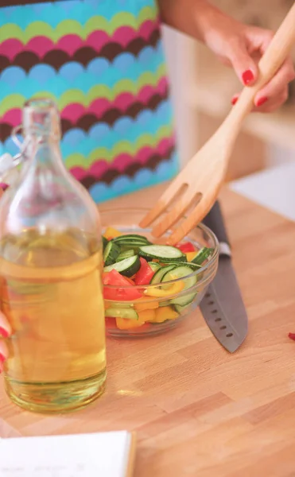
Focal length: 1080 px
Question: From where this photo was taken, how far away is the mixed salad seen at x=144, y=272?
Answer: 1.44 m

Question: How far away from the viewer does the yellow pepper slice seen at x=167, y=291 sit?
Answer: 1.39 m

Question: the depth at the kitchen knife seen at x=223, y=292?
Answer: 1.54 m

